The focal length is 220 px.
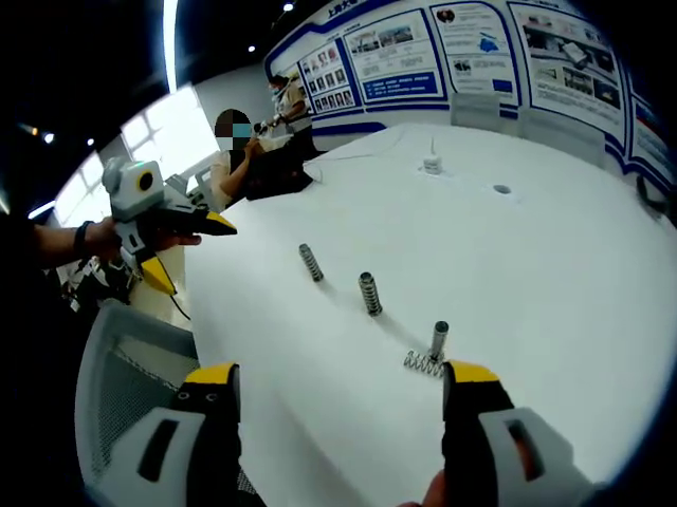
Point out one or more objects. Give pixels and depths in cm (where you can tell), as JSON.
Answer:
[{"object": "seated person", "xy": [249, 148]}, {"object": "loose spring", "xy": [422, 364], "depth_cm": 18.3}]

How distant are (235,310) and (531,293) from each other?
40.5 cm

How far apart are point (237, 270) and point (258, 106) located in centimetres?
469.8

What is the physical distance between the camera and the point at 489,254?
0.253 meters

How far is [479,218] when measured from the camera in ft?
1.014

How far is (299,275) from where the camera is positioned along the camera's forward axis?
32.5 centimetres

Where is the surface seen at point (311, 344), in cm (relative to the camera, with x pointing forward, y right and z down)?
(23.3, -3.4, 9.2)

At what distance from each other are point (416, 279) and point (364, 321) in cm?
8.3

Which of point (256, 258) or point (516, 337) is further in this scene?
point (256, 258)

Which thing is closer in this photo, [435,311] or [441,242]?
[435,311]

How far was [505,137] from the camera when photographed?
1.980 feet

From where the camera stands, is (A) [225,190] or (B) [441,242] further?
(A) [225,190]

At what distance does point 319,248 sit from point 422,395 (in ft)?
0.866

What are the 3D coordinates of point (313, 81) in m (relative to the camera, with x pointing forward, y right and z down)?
(2.607, -0.449, -2.804)

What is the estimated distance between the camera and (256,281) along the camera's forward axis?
34.1cm

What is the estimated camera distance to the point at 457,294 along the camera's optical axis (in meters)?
0.227

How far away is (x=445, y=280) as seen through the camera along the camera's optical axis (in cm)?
24.6

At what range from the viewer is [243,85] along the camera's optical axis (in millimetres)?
3081
